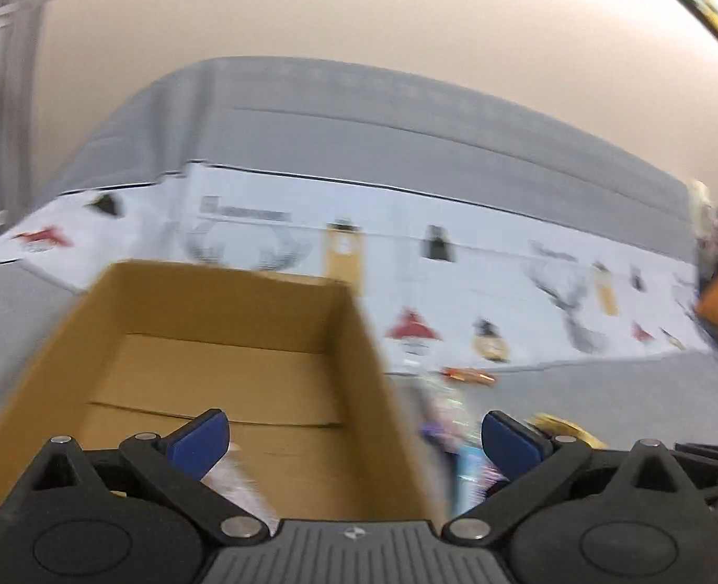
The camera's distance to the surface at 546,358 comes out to 621 millimeters.
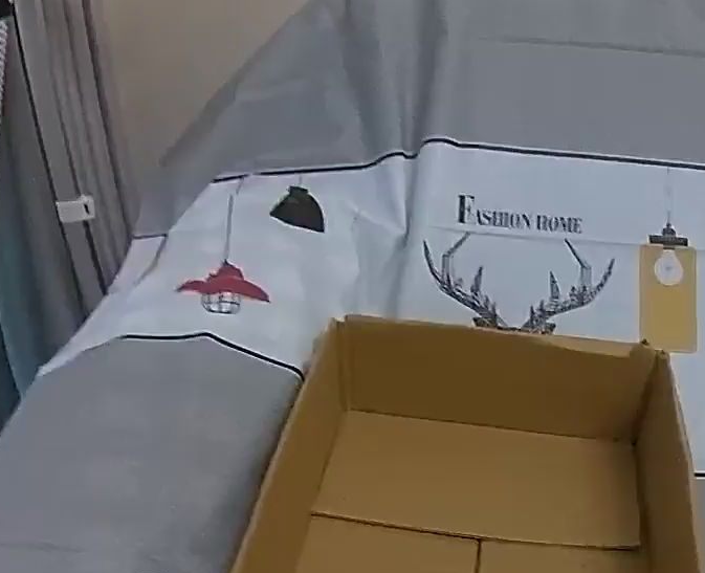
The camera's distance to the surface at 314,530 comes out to 594 millimeters.
